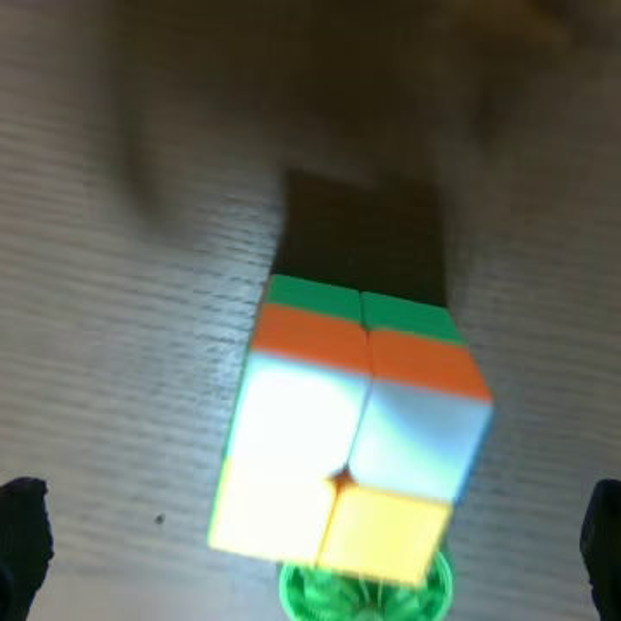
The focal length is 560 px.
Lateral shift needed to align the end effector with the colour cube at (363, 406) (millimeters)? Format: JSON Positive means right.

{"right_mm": 11}

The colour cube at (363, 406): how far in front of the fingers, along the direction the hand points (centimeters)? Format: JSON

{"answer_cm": 1.8}

